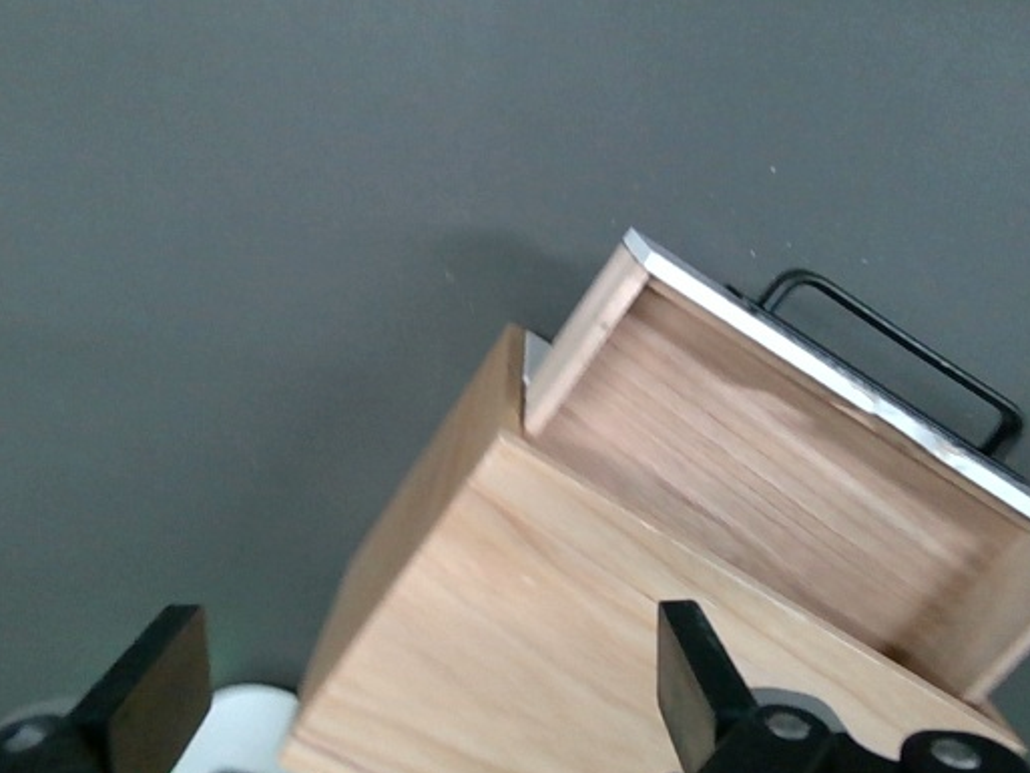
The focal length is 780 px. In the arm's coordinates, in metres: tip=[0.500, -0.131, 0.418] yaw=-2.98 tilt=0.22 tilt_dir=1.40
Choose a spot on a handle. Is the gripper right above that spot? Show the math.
Handle: at (956, 376)
Going straight down, the gripper lands at: (511, 274)
Offset right in the picture ~ 0.249 m
Offset up in the picture ~ -0.028 m
Picture right, in the arm's axes = (cos(yaw), sin(yaw)) = (cos(-2.98), sin(-2.98)) = (-0.987, -0.161)
Picture up, in the arm's axes = (-sin(yaw), cos(yaw)) = (0.161, -0.987)
Move = offset right * picture right + offset up * picture up = 0.249 * (-0.987, -0.161) + (-0.028) * (0.161, -0.987) = (-0.250, -0.012) m
Goal = tip + move = (0.500, -0.131) + (-0.250, -0.012) = (0.250, -0.143) m
Length of the move = sqrt((-0.250)**2 + (-0.012)**2) = 0.250 m
Lined up (within 0.02 m)? 0.250 >= 0.02, so no
